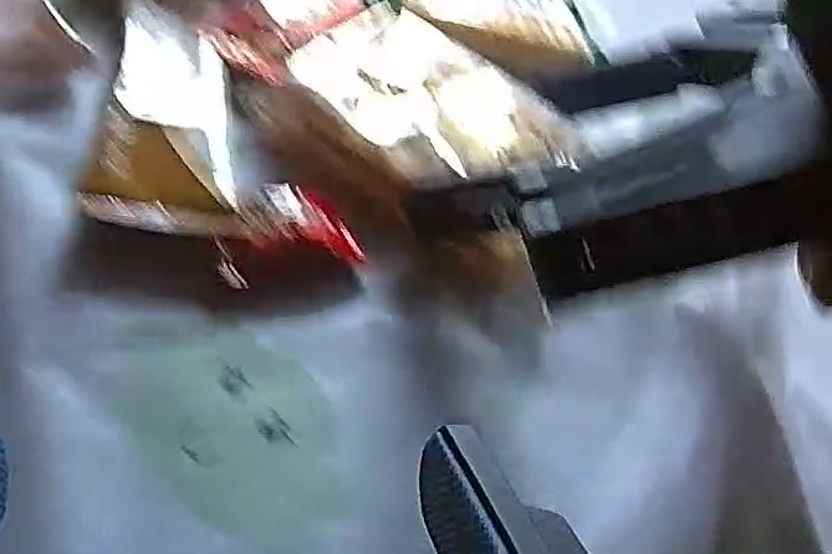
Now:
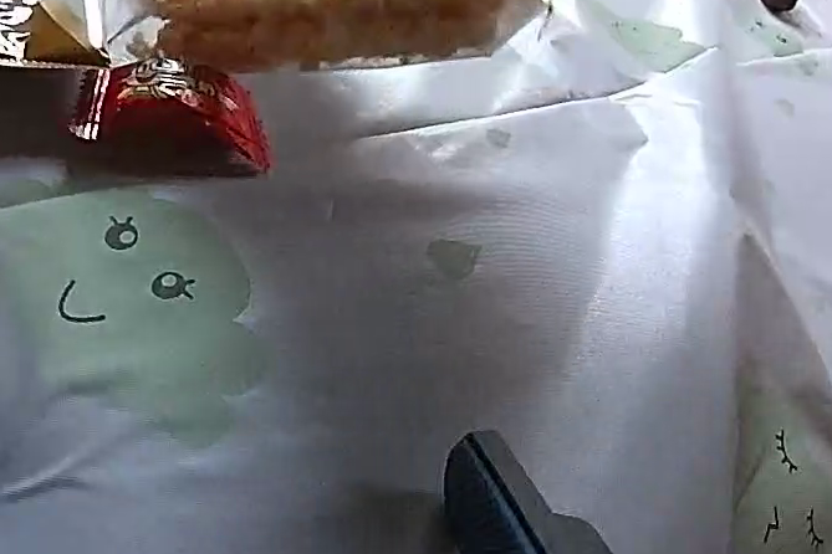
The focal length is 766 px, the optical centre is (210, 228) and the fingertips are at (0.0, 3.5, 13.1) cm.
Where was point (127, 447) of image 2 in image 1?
out of view
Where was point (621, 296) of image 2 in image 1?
[641, 431]
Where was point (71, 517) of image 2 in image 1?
out of view
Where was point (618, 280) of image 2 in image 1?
[641, 416]
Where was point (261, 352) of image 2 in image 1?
[342, 489]
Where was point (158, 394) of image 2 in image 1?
[256, 522]
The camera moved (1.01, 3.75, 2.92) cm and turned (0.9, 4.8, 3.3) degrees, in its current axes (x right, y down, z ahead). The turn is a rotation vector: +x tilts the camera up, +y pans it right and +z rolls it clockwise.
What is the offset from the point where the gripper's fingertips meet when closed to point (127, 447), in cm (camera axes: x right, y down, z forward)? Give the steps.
Match in image 1: out of view, so can't triangulate
Depth ~ 12.0 cm
Right of the camera ~ -1.3 cm
Down from the camera ~ 3.6 cm
From the fingertips = (right, down, depth) - fingertips = (-1.3, 3.6, 12.0) - (0.0, 3.5, 13.1) = (-1.3, 0.1, -1.1) cm
Between the fingers? yes
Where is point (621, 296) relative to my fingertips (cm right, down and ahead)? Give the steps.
Match in image 1: (641, 431)
Lens distortion: too large to triangulate
Depth ~ 15.4 cm
Right of the camera ~ 9.2 cm
Down from the camera ~ 1.5 cm
From the fingertips = (right, down, depth) - fingertips = (9.2, 1.5, 15.4) - (0.0, 3.5, 13.1) = (9.2, -2.0, 2.3) cm
Between the fingers? no
